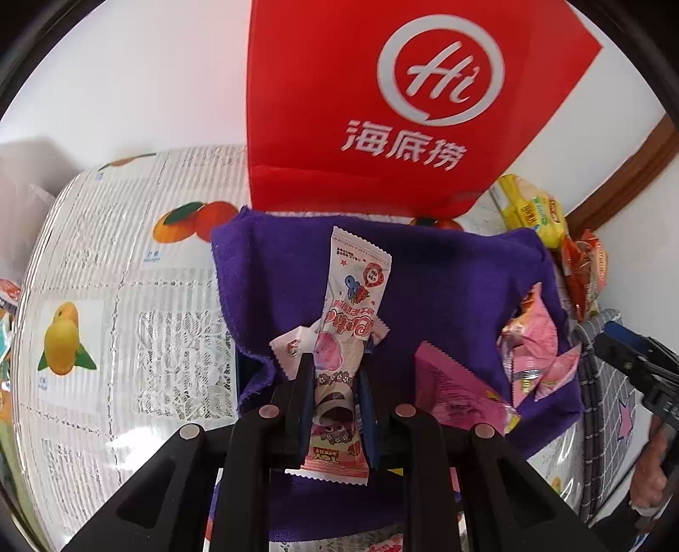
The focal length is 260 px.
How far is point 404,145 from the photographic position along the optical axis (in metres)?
0.160

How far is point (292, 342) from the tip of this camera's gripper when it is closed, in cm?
3.7

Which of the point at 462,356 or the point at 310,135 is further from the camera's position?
the point at 462,356

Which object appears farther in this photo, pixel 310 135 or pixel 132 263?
pixel 132 263

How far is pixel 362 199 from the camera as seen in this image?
0.712ft

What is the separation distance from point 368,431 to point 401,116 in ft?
0.570

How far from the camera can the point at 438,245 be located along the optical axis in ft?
0.689

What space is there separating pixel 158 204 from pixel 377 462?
0.868ft

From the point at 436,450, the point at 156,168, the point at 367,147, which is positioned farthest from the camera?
the point at 156,168

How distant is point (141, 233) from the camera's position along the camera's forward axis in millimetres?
184

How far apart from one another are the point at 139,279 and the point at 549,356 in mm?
354

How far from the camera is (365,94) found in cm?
12.1

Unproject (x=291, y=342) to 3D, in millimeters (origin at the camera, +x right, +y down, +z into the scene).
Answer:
(-26, 29, 155)

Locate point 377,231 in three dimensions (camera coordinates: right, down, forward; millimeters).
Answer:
(32, -48, 193)

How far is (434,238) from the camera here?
0.206m

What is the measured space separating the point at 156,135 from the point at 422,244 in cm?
31.5

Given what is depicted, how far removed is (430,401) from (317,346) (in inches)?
4.00

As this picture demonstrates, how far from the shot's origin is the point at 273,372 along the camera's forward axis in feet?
0.441

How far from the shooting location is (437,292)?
21.7 centimetres

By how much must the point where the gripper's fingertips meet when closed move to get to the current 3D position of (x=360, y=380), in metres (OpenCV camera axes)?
(0.010, 0.000, -0.026)

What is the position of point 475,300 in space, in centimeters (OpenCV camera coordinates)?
(13.4, 0.5, 22.6)

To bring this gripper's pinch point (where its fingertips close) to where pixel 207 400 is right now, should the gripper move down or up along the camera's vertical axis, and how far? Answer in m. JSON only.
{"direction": "down", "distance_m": 0.035}

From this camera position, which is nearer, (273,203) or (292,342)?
(292,342)

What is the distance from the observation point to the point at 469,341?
207mm

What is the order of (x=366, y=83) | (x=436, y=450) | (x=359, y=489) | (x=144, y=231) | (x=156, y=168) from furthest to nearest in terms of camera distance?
(x=156, y=168)
(x=144, y=231)
(x=359, y=489)
(x=366, y=83)
(x=436, y=450)

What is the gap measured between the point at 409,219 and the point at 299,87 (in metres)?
0.174

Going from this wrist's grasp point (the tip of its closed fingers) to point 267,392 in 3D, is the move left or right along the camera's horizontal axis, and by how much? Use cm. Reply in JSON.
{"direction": "left", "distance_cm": 3.6}
